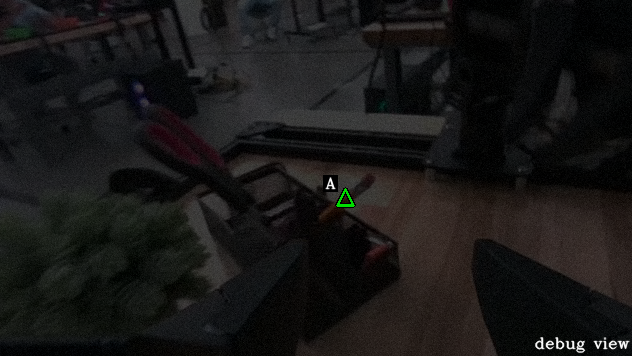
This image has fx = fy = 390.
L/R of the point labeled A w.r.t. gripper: left
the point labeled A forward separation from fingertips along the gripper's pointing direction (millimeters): 153
